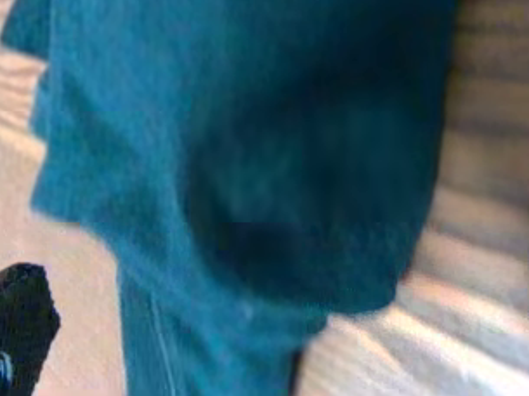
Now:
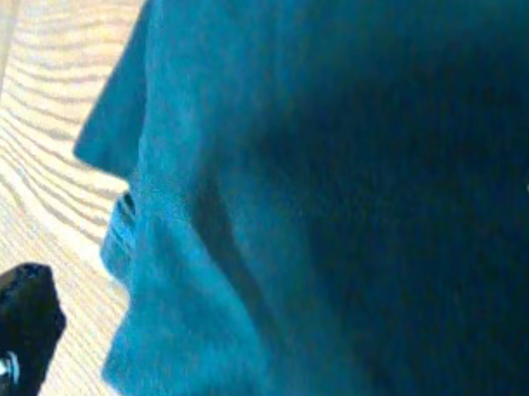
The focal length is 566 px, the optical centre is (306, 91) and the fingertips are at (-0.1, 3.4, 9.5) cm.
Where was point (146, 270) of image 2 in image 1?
[58, 118]
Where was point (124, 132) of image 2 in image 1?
[40, 17]
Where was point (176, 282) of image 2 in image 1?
[81, 118]
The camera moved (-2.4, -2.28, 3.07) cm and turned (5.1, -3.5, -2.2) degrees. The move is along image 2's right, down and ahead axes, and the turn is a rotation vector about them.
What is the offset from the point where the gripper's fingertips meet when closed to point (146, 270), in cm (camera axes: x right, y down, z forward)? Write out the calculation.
In image 1: (58, 118)
Lens distortion: small
With the camera's turn undone = (58, 118) rotated by (-5.1, 3.5, 2.2) degrees = (95, 159)
Parallax in y = 159 - 270 = -111 px
Pixels from centre = 159 - 91 = 68 px
Depth = (focal length * move down - pixels from centre * move ahead) / parallax = (566 * (-2.28) - 68 * 3.07) / (-111) = (-1290.48 - 208.76) / (-111) = -1499.24 / (-111) = 13.5 cm
Right of the camera = (x - centre x) * depth / focal length = (146 - 306) * 13.5 / 566 = -3.8 cm
Down from the camera = (y - centre y) * depth / focal length = (270 - 91) * 13.5 / 566 = 4.3 cm
Offset = (right, down, depth) - fingertips = (-3.8, 4.3, 13.5) - (-0.1, 3.4, 9.5) = (-3.7, 0.9, 4.0) cm
Between the fingers? no
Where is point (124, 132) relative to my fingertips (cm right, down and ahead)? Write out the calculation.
In image 1: (40, 17)
Lens distortion: small
With the camera's turn undone = (40, 17) rotated by (-5.1, 3.5, 2.2) degrees = (85, 60)
Parallax in y = 60 - 132 = -72 px
Pixels from centre = 60 - 91 = -31 px
Depth = (focal length * move down - pixels from centre * move ahead) / parallax = (566 * (-2.28) - (-31) * 3.07) / (-72) = (-1290.48 - (-95.17)) / (-72) = -1195.31 / (-72) = 16.6 cm
Right of the camera = (x - centre x) * depth / focal length = (124 - 306) * 16.6 / 566 = -5.3 cm
Down from the camera = (y - centre y) * depth / focal length = (132 - 91) * 16.6 / 566 = 1.2 cm
Offset = (right, down, depth) - fingertips = (-5.3, 1.2, 16.6) - (-0.1, 3.4, 9.5) = (-5.2, -2.2, 7.1) cm
Between the fingers? no
